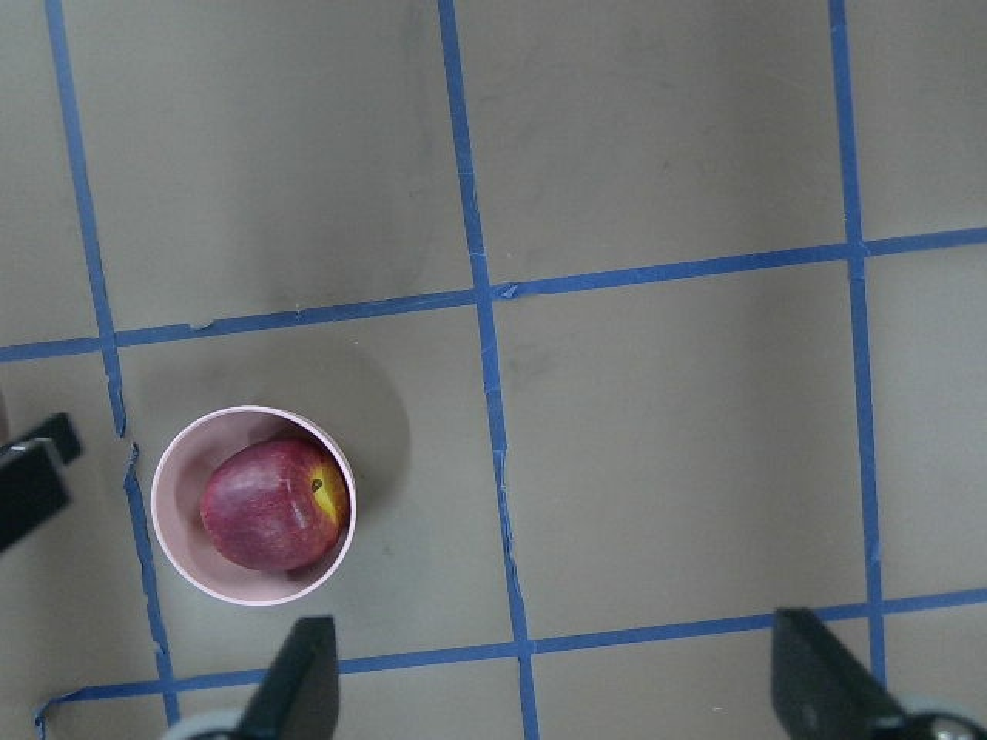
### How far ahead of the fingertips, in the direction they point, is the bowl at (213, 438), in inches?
It's 11in.

